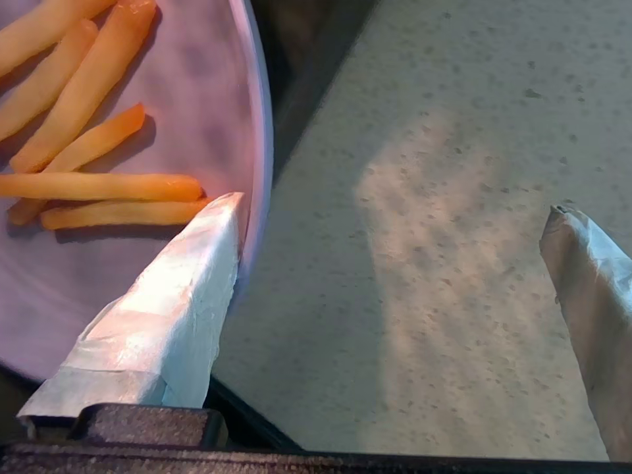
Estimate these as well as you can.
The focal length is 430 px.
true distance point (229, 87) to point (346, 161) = 7 centimeters
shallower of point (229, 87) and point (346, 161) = point (229, 87)
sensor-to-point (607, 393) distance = 8 centimeters
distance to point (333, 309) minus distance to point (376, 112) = 4 centimeters
